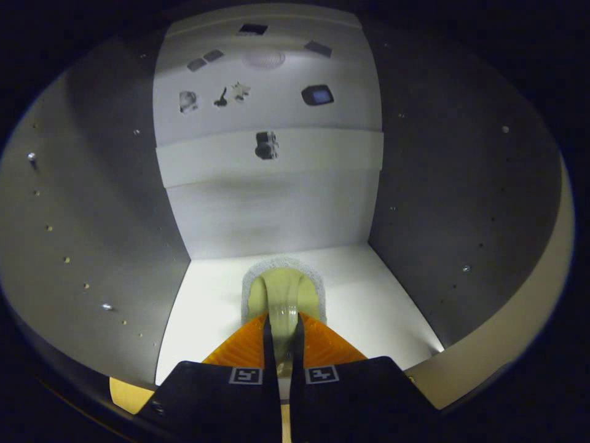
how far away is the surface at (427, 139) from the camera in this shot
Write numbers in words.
One hundred seventy-nine millimetres.
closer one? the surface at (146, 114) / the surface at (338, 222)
The surface at (146, 114).
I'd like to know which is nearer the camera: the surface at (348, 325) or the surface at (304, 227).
The surface at (348, 325).
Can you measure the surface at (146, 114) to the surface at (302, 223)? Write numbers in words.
Three hundred sixteen millimetres.
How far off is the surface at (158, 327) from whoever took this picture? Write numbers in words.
One hundred seventy-six millimetres.
